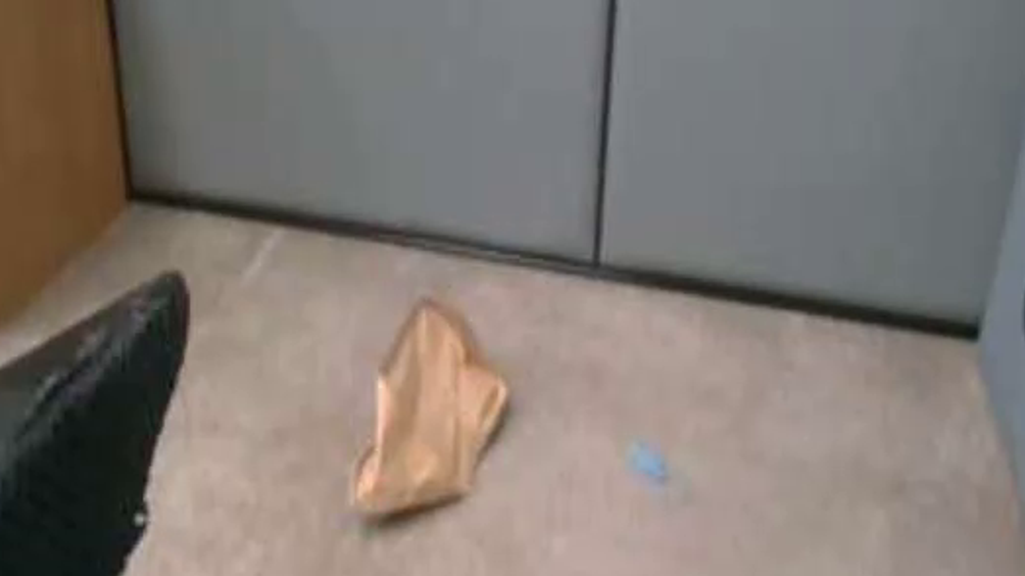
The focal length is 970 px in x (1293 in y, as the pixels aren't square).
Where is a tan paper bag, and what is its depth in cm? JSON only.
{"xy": [426, 432], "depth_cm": 83.2}
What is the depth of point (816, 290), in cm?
107.4
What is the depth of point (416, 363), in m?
0.863
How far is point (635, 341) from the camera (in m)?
1.012
